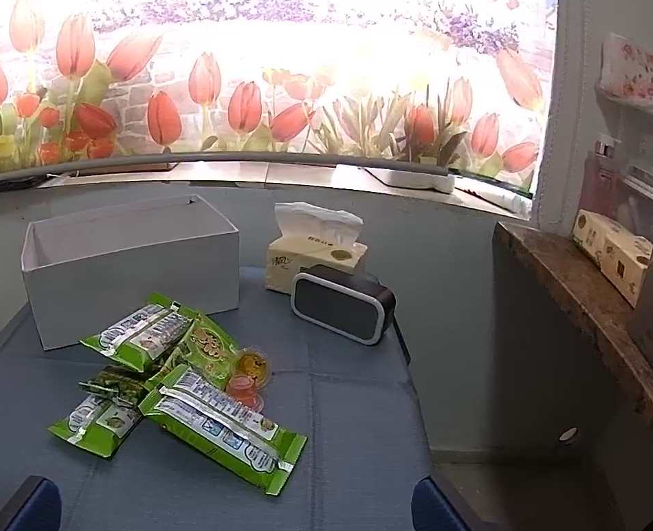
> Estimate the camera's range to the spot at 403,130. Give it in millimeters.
769 millimeters
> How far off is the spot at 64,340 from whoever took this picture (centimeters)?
46.2 centimeters
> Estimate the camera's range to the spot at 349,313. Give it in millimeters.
551 millimeters
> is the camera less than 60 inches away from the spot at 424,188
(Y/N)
Y
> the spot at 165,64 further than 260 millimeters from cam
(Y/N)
Y
